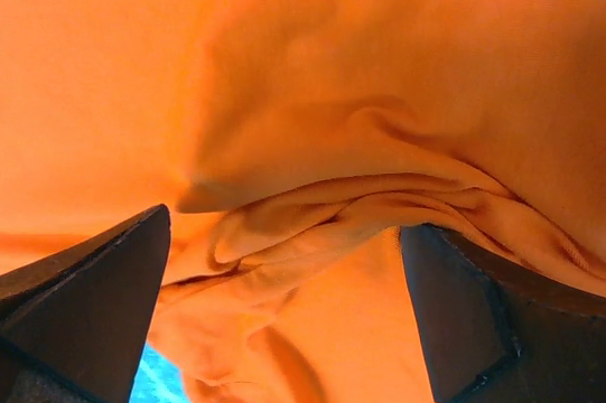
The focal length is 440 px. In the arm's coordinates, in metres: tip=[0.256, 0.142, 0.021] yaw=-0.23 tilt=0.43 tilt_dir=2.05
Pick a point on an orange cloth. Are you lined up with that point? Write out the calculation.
Orange cloth: at (314, 74)
Spot straight below the gripper: (286, 211)
Error right in the picture: about 0.007 m
Error up in the picture: about 0.048 m
Picture right, in the arm's axes = (cos(yaw), sin(yaw)) = (cos(-0.23), sin(-0.23)) = (0.974, -0.228)
Picture up, in the arm's axes = (-sin(yaw), cos(yaw)) = (0.228, 0.974)
Move = error right * picture right + error up * picture up = 0.007 * (0.974, -0.228) + 0.048 * (0.228, 0.974) = (0.018, 0.045) m
Target = tip + move = (0.256, 0.142) + (0.018, 0.045) = (0.274, 0.187) m
Distance to move = sqrt(0.018^2 + 0.045^2) = 0.048 m
Lined up (within 0.02 m)? 0.048 >= 0.02, so no
